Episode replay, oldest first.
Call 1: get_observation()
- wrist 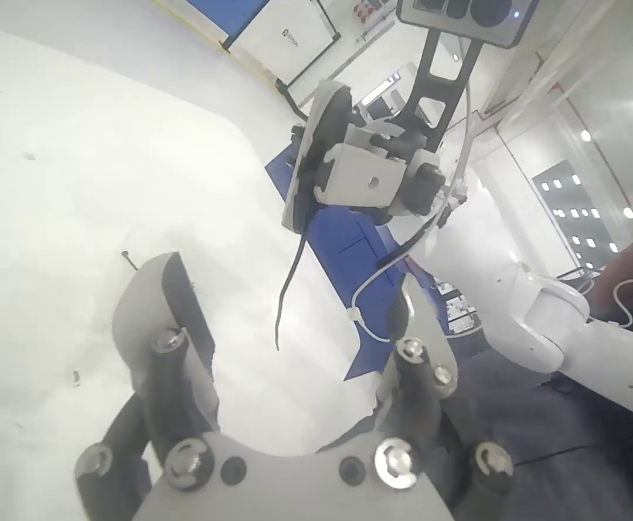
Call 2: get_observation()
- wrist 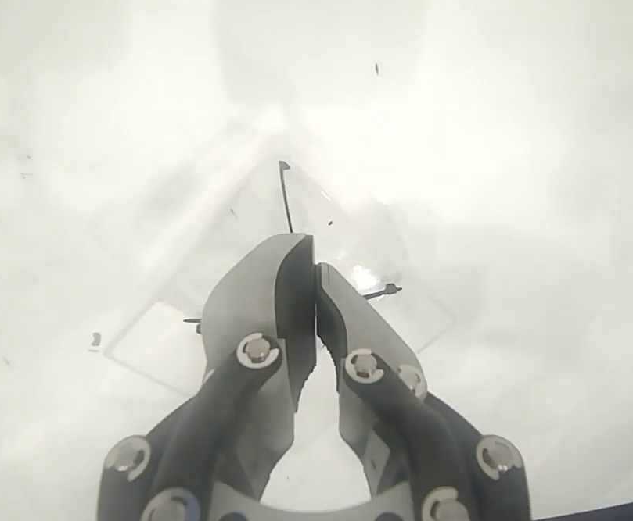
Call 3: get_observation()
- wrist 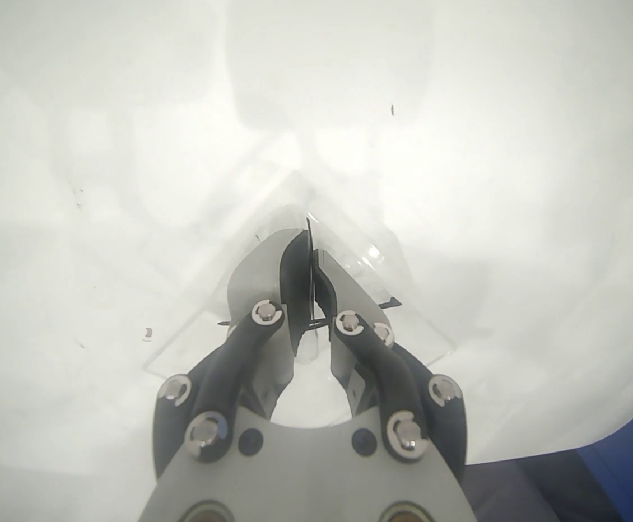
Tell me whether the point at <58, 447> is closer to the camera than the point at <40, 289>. no
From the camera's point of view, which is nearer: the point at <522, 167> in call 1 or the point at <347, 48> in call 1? the point at <347, 48> in call 1
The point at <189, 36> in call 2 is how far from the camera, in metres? 0.13 metres
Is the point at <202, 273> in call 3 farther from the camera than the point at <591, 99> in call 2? no
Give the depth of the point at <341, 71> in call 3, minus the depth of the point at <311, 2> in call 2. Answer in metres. -0.03 metres
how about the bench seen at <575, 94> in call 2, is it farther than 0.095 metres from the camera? yes
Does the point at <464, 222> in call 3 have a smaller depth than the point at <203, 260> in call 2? yes
